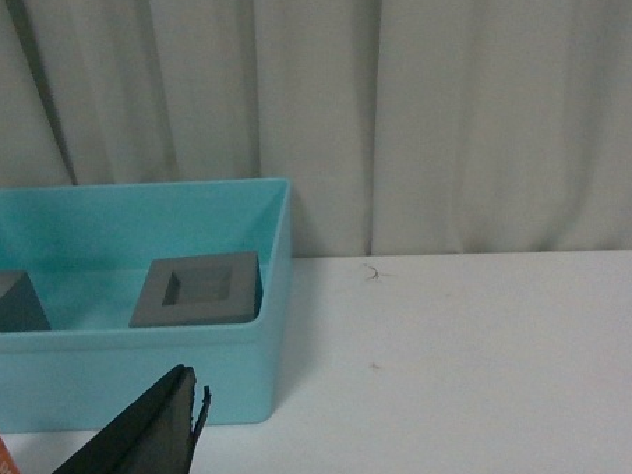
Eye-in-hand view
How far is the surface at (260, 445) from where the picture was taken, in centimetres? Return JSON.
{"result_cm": 40.9}
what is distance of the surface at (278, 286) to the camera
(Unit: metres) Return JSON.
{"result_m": 0.453}
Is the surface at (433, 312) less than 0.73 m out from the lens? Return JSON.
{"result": true}
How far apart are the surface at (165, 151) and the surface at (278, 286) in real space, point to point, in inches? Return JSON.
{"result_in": 8.5}
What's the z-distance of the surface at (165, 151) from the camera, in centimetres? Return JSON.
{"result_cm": 57.7}
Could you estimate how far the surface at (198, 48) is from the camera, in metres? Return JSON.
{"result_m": 0.500}
